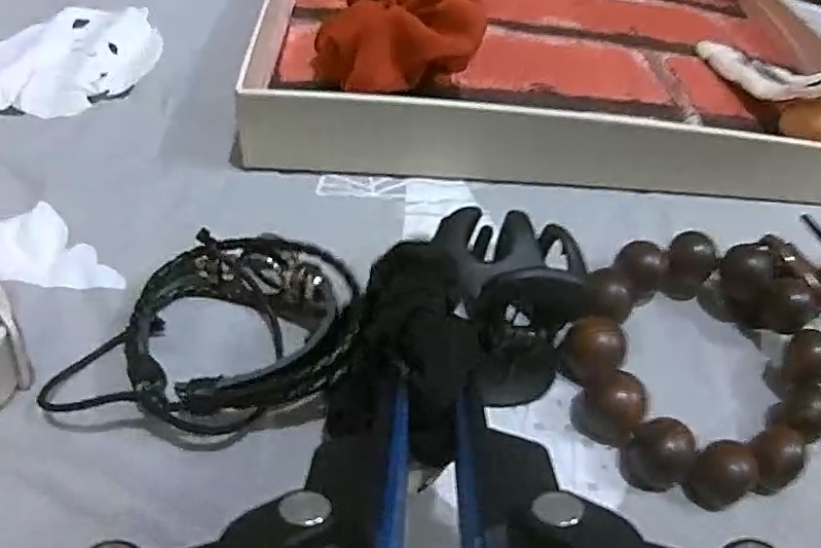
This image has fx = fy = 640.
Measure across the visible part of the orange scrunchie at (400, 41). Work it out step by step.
True size ≈ 6.7 cm
Edges: (321, 22), (483, 39)
Size in pixels = √((483 - 321)² + (39 - 22)²) = 163 px
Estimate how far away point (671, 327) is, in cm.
19.9
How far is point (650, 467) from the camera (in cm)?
15.0
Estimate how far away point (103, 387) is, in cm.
15.8
